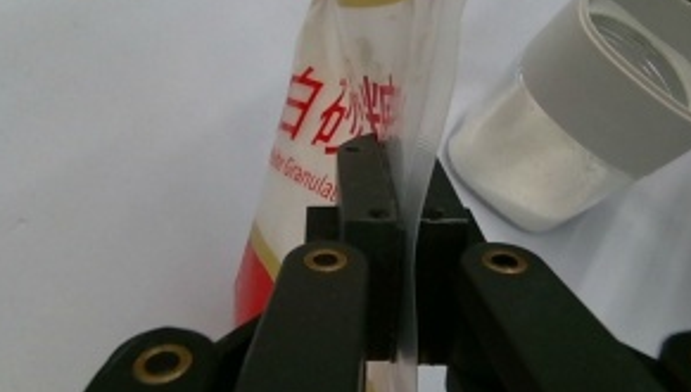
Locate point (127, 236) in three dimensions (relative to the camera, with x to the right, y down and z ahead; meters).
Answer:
(-0.085, 0.016, 0.197)

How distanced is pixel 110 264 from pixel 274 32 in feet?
0.483

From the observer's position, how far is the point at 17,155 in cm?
19.5

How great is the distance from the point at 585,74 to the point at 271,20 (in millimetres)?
161

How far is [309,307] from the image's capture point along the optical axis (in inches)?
2.61

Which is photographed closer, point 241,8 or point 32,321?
point 32,321

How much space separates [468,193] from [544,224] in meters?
0.040

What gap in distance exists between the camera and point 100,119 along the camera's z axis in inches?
8.41

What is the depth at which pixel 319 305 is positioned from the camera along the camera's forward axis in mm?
67

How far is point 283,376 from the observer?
0.055 metres

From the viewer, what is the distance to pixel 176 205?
0.210 m

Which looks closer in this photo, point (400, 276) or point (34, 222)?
point (400, 276)

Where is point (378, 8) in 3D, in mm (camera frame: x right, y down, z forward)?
(7, -42, 113)

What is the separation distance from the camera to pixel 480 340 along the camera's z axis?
0.227ft

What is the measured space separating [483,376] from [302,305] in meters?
0.028

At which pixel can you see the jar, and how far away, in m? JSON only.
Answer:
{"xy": [585, 112], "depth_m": 0.198}

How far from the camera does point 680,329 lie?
0.278 metres

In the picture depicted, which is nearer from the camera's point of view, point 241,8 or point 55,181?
point 55,181
